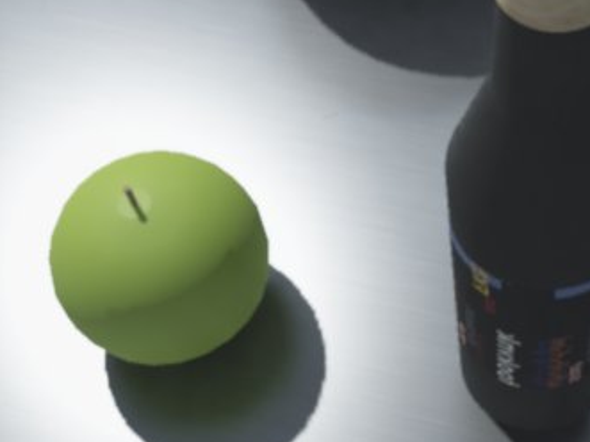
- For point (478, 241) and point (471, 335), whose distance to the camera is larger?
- point (471, 335)
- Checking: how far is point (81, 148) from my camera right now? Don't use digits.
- five hundred thirty-two millimetres
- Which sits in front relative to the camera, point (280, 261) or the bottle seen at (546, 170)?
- the bottle seen at (546, 170)
